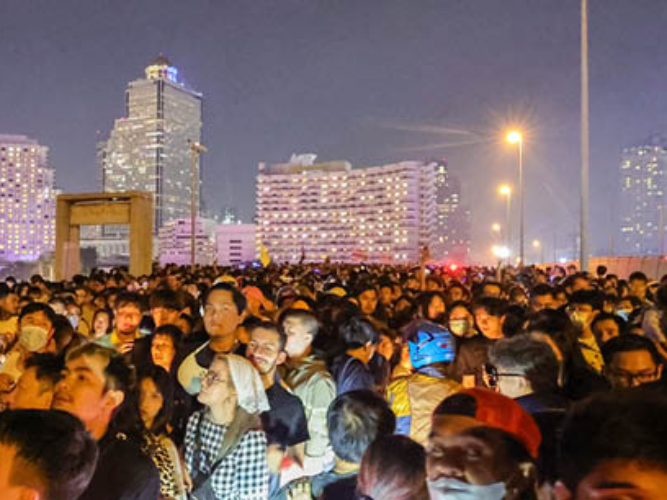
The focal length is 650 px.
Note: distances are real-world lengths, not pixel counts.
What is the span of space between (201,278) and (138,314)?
34.9 ft

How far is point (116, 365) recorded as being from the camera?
3.58 meters

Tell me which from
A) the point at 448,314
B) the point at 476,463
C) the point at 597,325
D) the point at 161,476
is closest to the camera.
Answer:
the point at 476,463

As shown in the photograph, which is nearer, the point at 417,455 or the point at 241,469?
the point at 417,455

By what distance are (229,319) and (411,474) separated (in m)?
3.97

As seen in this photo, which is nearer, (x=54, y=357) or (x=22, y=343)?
(x=54, y=357)

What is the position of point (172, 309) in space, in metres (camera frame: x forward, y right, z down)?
(8.05, -2.06, 0.77)

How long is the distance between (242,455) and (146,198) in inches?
928

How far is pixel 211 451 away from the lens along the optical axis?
363 cm

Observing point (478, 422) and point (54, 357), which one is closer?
point (478, 422)

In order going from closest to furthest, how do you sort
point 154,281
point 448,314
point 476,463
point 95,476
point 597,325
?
point 476,463 < point 95,476 < point 597,325 < point 448,314 < point 154,281

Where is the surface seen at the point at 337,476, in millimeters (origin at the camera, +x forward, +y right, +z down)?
(3350, 2, 1149)

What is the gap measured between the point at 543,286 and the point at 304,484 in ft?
27.9

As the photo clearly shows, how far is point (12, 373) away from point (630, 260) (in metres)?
27.4

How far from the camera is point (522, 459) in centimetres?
246

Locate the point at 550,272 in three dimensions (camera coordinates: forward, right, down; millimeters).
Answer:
(27483, 8311, 893)

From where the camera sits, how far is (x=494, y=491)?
7.90 feet

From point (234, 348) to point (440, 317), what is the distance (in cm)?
402

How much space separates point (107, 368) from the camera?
348 cm

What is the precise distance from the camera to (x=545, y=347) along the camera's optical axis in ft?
14.8

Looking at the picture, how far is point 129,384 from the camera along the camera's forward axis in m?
3.94

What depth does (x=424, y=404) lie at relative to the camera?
13.8 ft

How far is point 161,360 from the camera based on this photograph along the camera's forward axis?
5.83m
